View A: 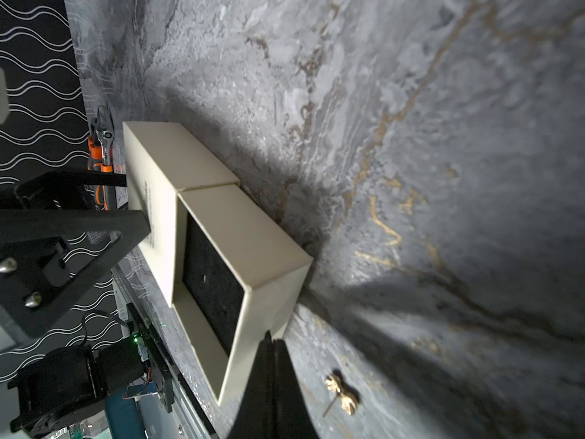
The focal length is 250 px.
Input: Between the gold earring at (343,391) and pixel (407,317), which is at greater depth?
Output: The gold earring at (343,391)
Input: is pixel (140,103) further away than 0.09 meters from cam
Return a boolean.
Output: True
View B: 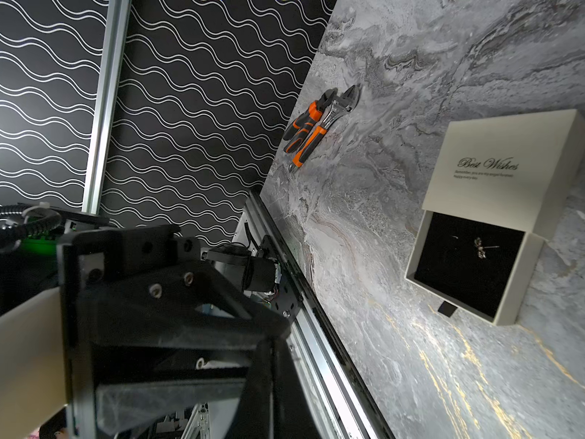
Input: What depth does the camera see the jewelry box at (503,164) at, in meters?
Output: 0.197 meters
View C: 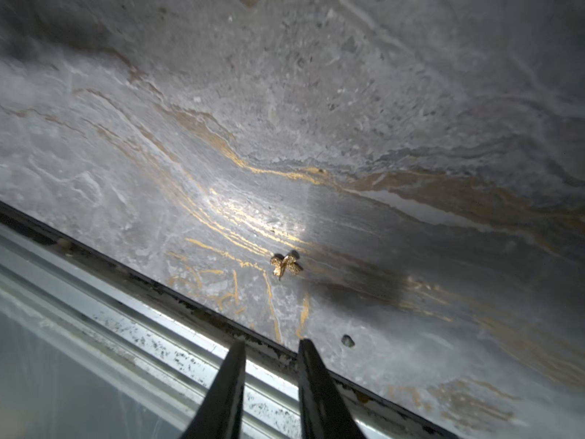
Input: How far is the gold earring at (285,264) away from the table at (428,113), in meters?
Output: 0.089 meters
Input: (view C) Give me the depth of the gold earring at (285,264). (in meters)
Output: 0.130 meters
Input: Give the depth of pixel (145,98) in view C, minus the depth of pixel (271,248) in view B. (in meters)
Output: -0.407 meters
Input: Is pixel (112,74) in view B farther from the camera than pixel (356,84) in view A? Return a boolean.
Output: True
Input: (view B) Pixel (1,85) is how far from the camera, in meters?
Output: 0.420 meters
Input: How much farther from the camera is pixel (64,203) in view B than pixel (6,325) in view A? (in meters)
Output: 0.438 meters
